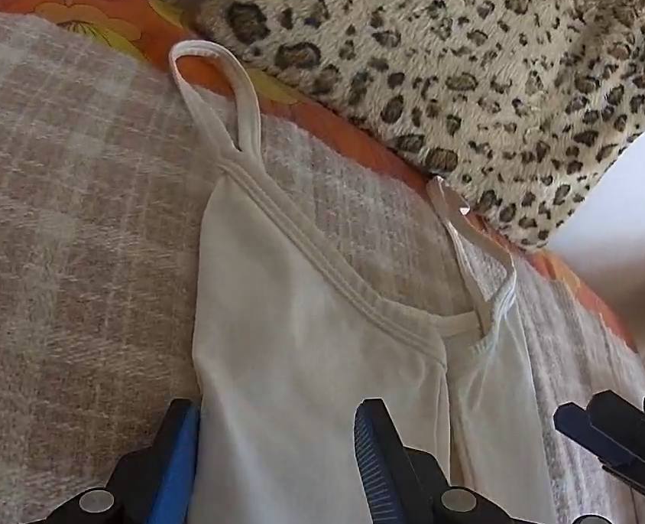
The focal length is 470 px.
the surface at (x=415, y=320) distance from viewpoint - 17.6 cm.
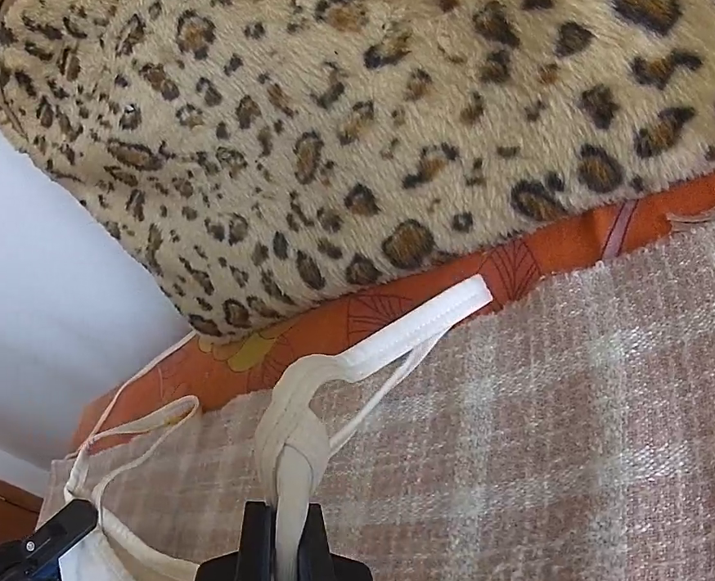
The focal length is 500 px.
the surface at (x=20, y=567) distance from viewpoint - 17.3 cm.
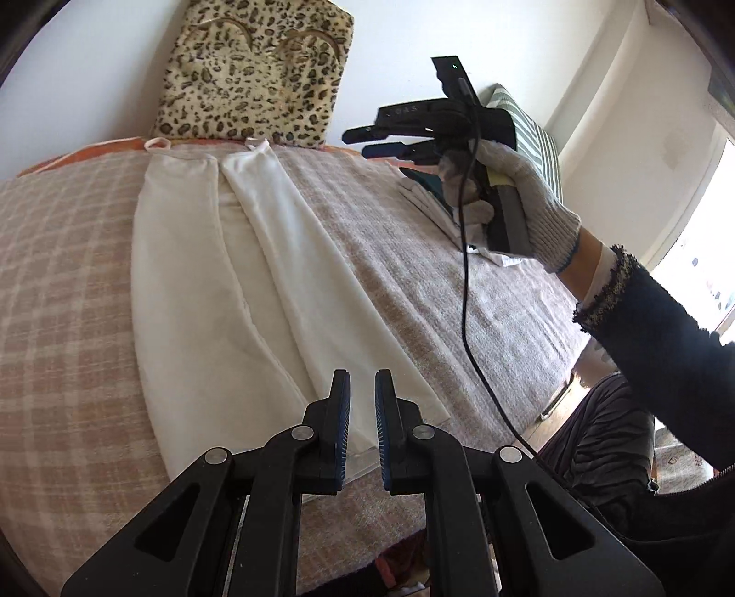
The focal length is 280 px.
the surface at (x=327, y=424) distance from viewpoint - 8.2 cm.
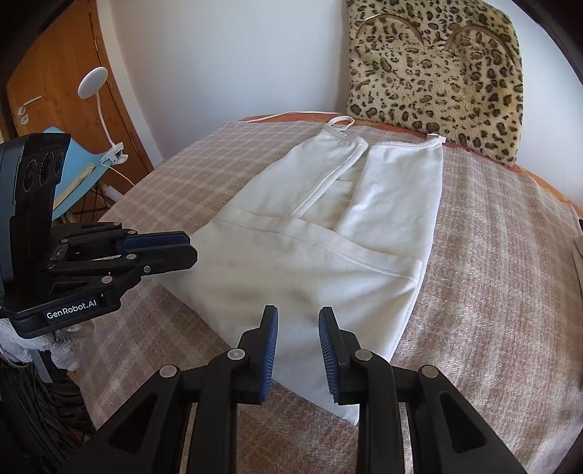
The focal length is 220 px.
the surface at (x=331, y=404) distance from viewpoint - 10.2 cm.
